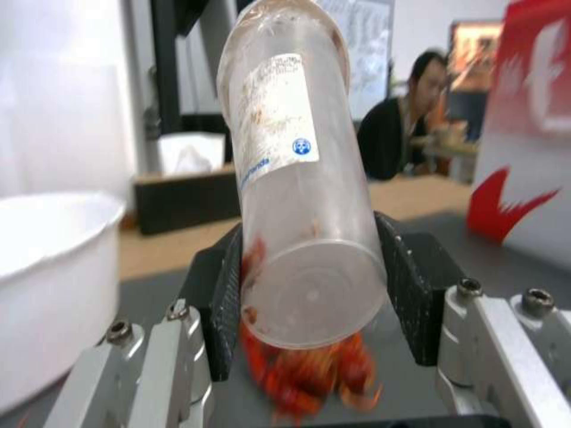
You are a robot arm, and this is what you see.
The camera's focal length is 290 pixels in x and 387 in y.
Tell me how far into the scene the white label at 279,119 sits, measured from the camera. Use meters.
About 0.110 meters.
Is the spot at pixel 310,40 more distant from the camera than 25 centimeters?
No.
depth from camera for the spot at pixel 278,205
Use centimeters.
About 9.8 centimeters.
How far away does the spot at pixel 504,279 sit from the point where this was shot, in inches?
About 15.6 inches.
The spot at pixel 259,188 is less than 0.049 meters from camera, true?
No.
